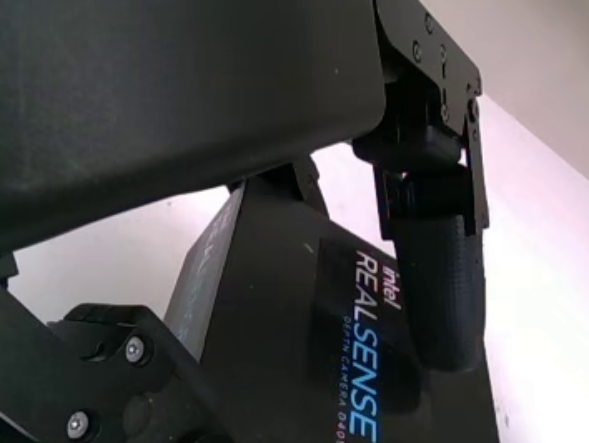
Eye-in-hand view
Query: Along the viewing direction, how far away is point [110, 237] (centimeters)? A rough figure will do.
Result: It's 22 centimeters away.
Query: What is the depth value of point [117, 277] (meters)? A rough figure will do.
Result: It's about 0.22 meters away.
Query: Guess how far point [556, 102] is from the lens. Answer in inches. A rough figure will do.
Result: Estimated at 22 inches.
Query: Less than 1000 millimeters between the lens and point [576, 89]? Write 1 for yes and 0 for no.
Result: 1
